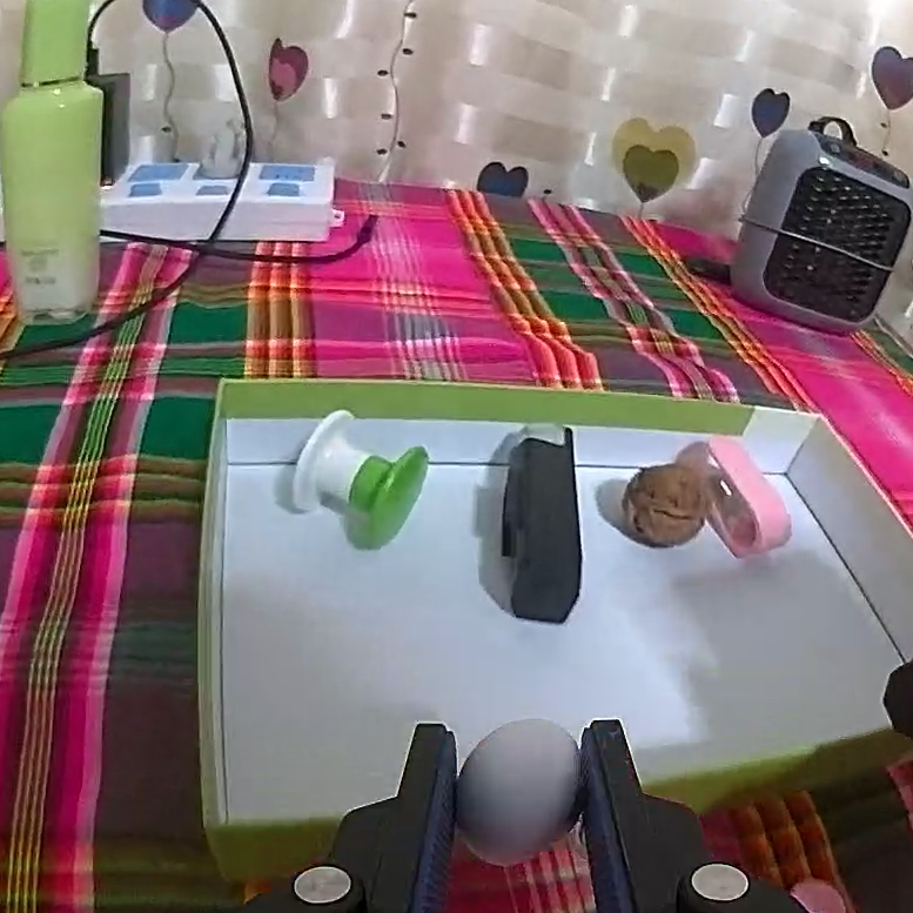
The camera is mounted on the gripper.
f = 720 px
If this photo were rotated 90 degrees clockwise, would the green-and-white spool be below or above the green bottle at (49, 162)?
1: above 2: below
2
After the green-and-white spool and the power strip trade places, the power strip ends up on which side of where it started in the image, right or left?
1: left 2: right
2
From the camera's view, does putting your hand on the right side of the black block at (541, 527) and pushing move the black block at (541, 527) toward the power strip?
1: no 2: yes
2
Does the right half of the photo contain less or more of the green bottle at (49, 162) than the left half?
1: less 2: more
1
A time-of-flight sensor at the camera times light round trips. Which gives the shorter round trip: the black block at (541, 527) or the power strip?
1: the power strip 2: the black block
2
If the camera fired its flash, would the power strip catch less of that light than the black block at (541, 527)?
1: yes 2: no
1
